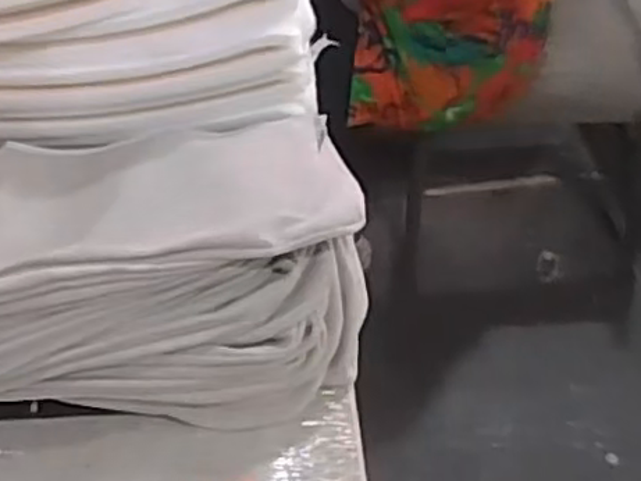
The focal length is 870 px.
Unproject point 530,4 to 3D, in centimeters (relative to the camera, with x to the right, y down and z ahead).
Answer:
(36.0, -40.5, 150.9)

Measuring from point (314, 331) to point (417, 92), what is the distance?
0.838 metres

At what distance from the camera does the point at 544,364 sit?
1715 millimetres

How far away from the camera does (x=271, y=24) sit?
96.2 cm

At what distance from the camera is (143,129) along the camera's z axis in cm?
104.8

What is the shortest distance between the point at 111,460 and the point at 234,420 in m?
0.129

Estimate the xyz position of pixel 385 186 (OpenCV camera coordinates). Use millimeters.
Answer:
(143, -118, 1916)

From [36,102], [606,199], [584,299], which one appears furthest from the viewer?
[606,199]

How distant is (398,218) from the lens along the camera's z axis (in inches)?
75.93

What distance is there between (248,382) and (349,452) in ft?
0.411

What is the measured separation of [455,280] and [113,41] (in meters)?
1.122

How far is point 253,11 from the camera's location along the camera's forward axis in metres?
0.956

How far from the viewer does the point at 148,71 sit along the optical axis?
100.4cm

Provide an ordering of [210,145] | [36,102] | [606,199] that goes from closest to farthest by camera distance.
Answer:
[210,145] → [36,102] → [606,199]

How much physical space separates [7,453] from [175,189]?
305 mm

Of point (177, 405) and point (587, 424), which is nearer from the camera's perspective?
point (177, 405)

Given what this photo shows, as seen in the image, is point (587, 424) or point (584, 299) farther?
point (584, 299)

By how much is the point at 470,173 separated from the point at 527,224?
26.2 centimetres

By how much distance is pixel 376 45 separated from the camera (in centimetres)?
150.3

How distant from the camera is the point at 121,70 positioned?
39.42 inches

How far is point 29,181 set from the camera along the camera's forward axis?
894 mm

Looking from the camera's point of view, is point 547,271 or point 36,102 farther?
point 547,271

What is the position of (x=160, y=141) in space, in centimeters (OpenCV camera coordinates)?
(-17.4, -10.8, 93.6)
